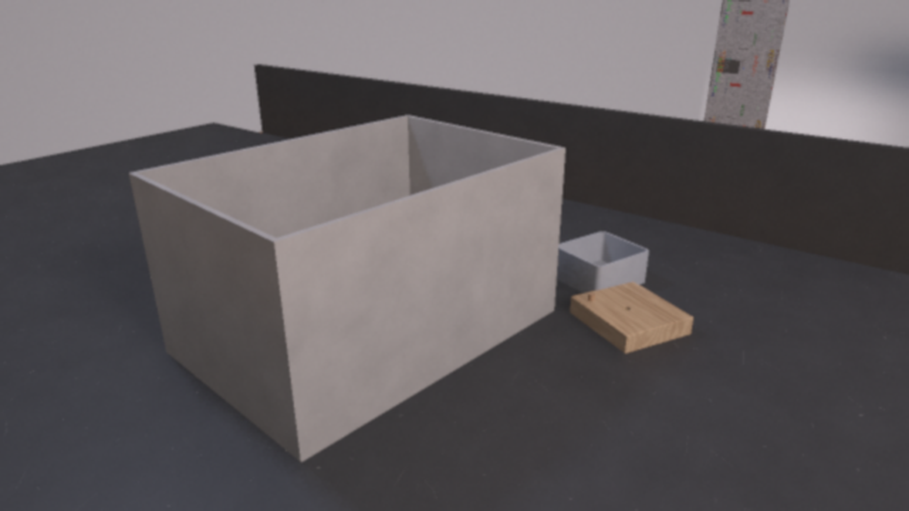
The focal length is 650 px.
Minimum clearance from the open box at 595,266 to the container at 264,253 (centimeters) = 6.2
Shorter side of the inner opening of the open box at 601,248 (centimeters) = 7.9
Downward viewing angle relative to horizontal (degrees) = 24
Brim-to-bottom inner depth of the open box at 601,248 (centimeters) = 4.3
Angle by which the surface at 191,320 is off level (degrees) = 90
